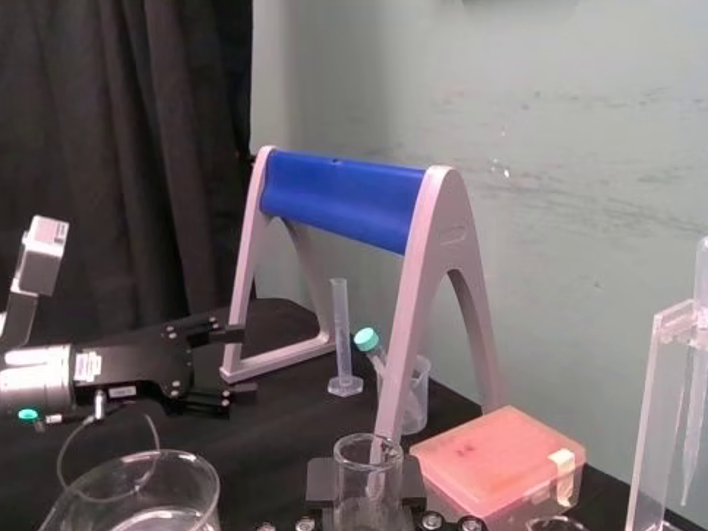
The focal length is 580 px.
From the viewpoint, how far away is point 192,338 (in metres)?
0.526

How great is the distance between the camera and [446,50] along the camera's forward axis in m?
0.919

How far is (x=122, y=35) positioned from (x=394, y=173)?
793 mm

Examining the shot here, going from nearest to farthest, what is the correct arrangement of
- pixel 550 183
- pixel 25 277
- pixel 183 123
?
1. pixel 25 277
2. pixel 550 183
3. pixel 183 123

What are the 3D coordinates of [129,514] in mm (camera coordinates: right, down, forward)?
(-145, 160, 361)

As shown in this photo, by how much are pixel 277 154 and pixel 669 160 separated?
1.470ft

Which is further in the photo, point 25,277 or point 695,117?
point 695,117

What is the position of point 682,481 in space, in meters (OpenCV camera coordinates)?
(0.238, 0.158, 0.423)

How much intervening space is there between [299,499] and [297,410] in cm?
14.5

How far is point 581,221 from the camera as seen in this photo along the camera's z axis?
0.786 m

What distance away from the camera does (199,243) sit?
3.349ft

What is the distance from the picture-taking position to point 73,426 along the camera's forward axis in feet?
2.013

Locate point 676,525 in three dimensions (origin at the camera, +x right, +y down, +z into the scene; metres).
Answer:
(0.245, 0.198, 0.443)

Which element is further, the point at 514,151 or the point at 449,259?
the point at 514,151

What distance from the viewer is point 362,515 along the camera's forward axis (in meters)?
0.147

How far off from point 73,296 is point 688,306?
1200 millimetres

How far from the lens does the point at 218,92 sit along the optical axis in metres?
1.006

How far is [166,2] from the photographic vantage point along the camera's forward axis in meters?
0.923

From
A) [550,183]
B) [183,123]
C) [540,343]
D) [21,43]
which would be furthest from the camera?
[21,43]

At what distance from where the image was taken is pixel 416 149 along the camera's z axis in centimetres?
103.0

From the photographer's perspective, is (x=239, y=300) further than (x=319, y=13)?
No

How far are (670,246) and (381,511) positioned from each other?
66.5 centimetres

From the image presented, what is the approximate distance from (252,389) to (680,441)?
328 mm
